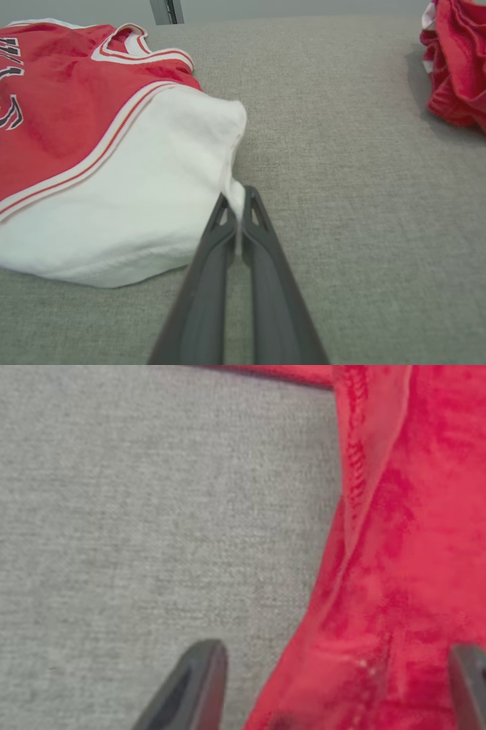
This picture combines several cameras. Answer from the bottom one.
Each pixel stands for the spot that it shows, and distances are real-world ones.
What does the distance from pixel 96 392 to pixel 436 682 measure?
0.139 metres

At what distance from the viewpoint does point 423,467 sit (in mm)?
145

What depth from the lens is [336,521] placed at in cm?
14.2

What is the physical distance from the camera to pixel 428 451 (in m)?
0.147

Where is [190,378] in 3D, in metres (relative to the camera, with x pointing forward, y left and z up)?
(0.199, 0.015, 0.053)

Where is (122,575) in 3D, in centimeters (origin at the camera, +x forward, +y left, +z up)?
(14.0, 2.6, -0.7)

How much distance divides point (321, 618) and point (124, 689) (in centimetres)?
4.1

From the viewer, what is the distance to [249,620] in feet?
0.421

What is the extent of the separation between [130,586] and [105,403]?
2.94 inches

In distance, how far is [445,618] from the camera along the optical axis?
4.68 inches

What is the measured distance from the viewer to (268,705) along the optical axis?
0.363ft

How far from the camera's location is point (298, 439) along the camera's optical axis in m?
0.173

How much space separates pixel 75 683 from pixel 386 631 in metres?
0.063

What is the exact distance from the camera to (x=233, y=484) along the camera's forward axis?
0.160 metres

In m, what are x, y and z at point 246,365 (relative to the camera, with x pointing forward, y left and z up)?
(0.198, -0.002, 0.058)

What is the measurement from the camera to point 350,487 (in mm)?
142

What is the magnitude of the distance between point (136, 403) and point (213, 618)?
87 millimetres
